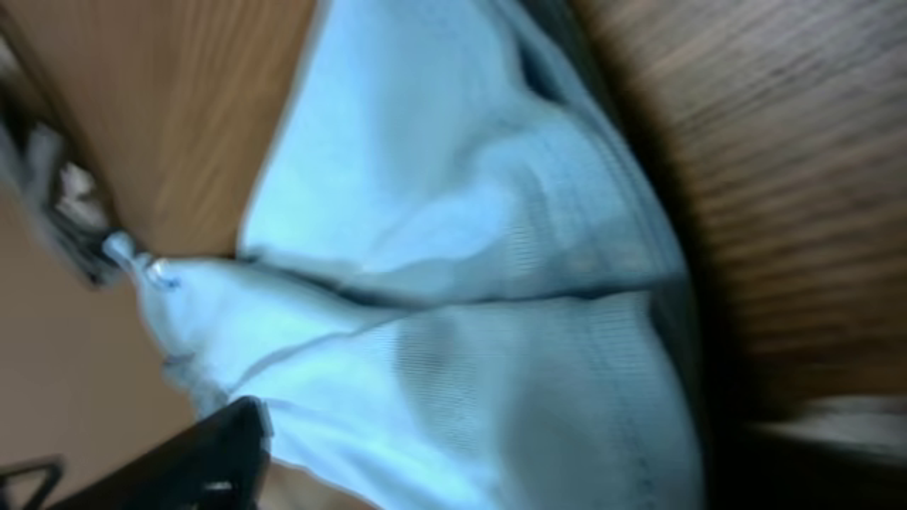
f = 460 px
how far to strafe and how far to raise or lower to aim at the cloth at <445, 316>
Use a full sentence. In the wrist camera view, aligning the jaws with the cloth at <445, 316> takes a move of 0.001 metres left and 0.010 metres up.
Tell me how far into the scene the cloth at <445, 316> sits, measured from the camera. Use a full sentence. Along the camera's viewing axis, the cloth at <445, 316> is 0.114 metres out.
